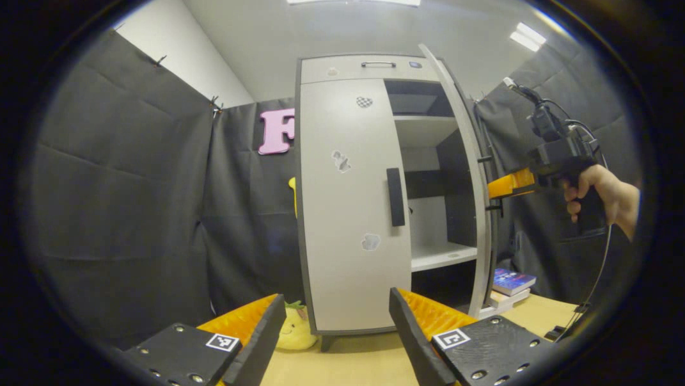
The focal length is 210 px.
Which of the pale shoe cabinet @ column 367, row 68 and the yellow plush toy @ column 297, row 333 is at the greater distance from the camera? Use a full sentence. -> Between the pale shoe cabinet @ column 367, row 68 and the yellow plush toy @ column 297, row 333, the one lying at greater depth is the pale shoe cabinet.
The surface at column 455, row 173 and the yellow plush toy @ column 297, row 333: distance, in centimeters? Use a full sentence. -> A string stretched from the surface at column 455, row 173 to the yellow plush toy @ column 297, row 333 would measure 82.0cm.
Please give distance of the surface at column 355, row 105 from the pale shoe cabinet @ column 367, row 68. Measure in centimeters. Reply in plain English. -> Straight-line distance, the surface at column 355, row 105 to the pale shoe cabinet @ column 367, row 68: 19.9cm.
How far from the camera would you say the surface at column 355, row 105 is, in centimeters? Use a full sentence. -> The surface at column 355, row 105 lies at roughly 54.5cm from the camera.
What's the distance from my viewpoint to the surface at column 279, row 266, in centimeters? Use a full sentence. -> The distance between the lens and the surface at column 279, row 266 is 102.8cm.
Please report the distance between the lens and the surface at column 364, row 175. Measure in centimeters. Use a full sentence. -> Relative to the camera, the surface at column 364, row 175 sits at a depth of 51.3cm.
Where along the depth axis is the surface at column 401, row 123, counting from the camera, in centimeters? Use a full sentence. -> From where the picture was taken, the surface at column 401, row 123 is about 59.4cm away.
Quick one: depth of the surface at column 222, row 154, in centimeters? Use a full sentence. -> From the viewpoint of this photo, the surface at column 222, row 154 is 108.2cm away.
